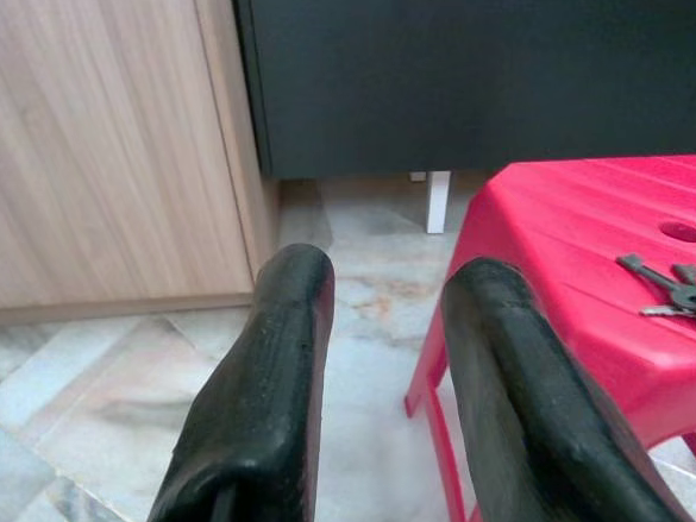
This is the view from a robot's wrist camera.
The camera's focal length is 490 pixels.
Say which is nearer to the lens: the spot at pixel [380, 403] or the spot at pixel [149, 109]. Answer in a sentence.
Of the spot at pixel [380, 403] and the spot at pixel [149, 109], the lower depth value goes to the spot at pixel [149, 109].
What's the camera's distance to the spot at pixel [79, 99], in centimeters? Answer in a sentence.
The camera sees the spot at pixel [79, 99] at a depth of 62.4 centimeters.
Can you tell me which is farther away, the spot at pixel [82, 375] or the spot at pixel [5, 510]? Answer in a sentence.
Comparing the spot at pixel [82, 375] with the spot at pixel [5, 510], the object at greater depth is the spot at pixel [82, 375].
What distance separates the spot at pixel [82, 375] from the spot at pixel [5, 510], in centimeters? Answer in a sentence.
The segment joining the spot at pixel [82, 375] and the spot at pixel [5, 510] has a length of 22.7 centimeters.
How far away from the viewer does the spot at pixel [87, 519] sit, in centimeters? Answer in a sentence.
From where the picture was taken, the spot at pixel [87, 519] is about 66.5 centimeters away.
